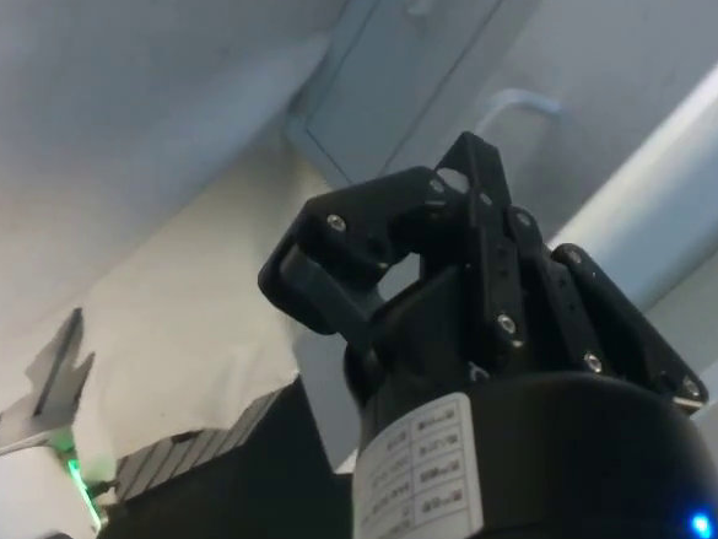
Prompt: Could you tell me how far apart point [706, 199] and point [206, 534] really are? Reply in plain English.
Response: The actual distance between point [706, 199] and point [206, 534] is close to 92.6 centimetres.

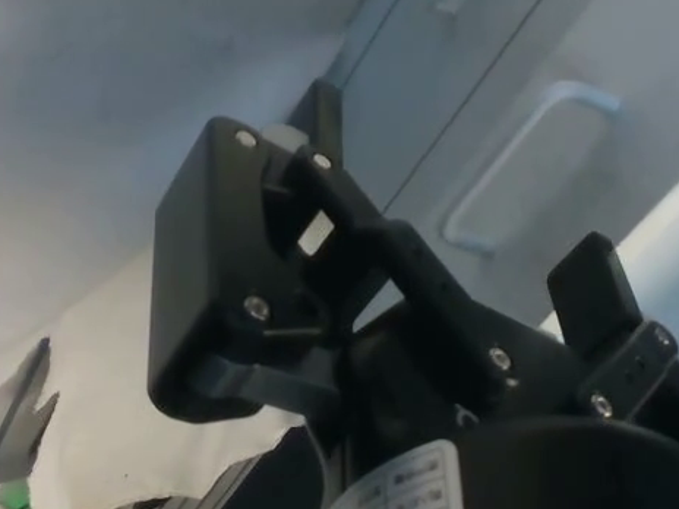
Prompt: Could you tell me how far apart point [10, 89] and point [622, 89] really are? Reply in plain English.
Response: The actual distance between point [10, 89] and point [622, 89] is close to 29.6 centimetres.

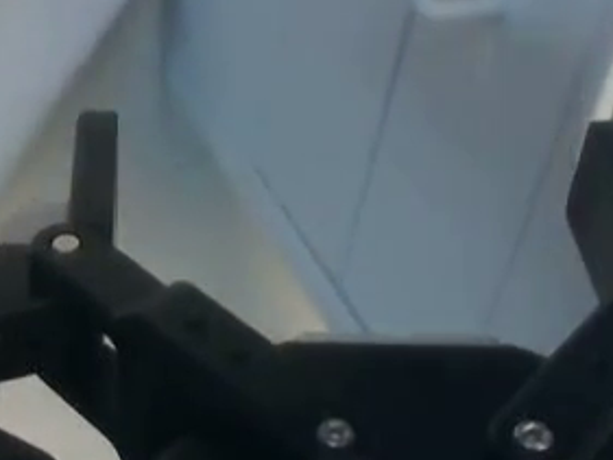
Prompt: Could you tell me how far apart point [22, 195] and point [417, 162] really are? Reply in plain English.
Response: The actual distance between point [22, 195] and point [417, 162] is close to 24.6 centimetres.

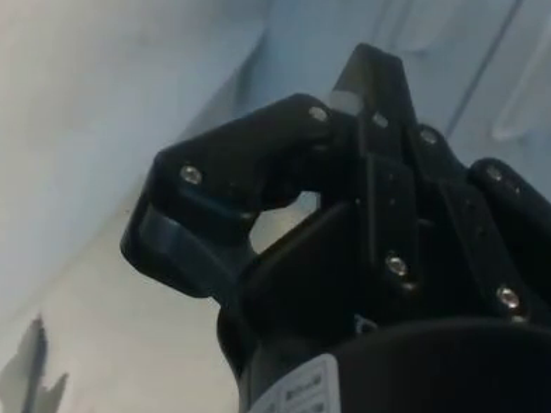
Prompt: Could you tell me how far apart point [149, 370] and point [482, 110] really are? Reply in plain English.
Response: The actual distance between point [149, 370] and point [482, 110] is close to 45.5 centimetres.

